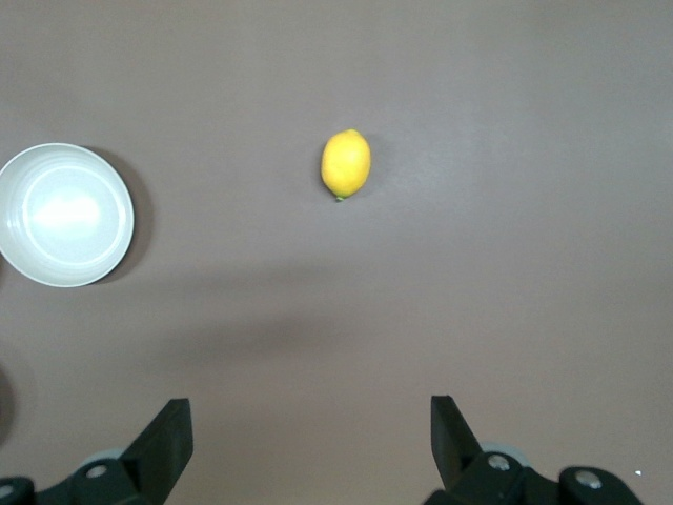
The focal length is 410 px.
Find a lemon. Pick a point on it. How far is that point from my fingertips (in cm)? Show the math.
Where the fingertips would meet: at (312, 402), depth ≈ 16.4 cm
Lemon: at (347, 155), depth ≈ 51.9 cm
Forward = object depth − fingertip depth = 51.9 − 16.4 = 35.5 cm
Right of the fingertips ≈ 2.2 cm
Down from the fingertips ≈ -18.6 cm
Straight-line distance = √(forward² + right² + down²) = √(35.5² + 2.2² + (-18.6)²) = 40.1 cm
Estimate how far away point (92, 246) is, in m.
0.572
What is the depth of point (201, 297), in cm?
59.0
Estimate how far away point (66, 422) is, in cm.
60.7
